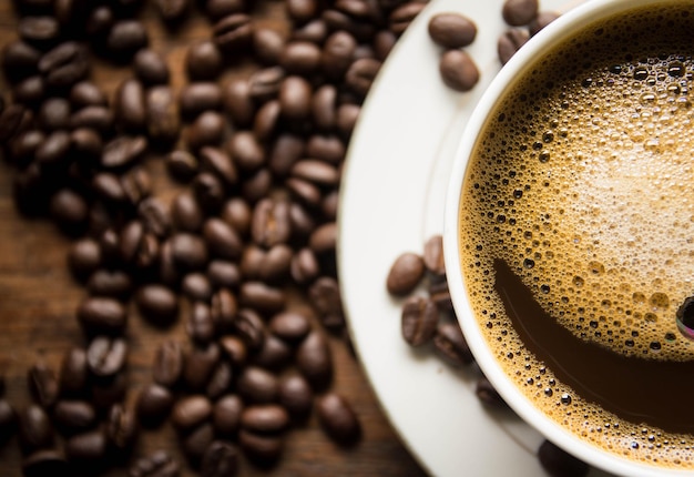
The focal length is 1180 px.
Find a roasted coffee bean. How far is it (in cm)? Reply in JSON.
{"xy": [315, 359], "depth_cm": 23.6}
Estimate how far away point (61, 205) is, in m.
0.245
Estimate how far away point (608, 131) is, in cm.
18.6
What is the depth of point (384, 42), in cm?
23.7
